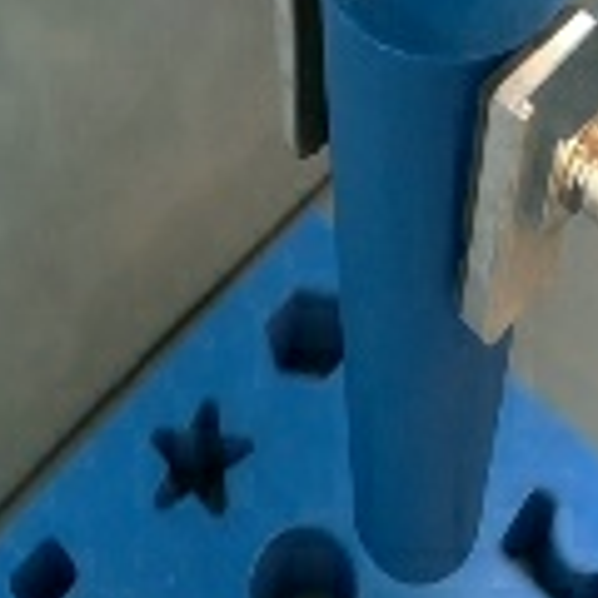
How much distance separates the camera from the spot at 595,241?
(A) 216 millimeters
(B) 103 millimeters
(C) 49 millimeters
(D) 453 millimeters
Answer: D
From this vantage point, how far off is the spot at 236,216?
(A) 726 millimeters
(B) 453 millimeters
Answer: B
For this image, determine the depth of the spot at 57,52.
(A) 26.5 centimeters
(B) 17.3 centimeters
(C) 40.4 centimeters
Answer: C
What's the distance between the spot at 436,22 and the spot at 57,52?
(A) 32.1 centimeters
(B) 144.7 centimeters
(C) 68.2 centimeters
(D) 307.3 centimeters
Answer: A
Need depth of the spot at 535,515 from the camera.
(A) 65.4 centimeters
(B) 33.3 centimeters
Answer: B
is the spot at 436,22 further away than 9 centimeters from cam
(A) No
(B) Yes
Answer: B
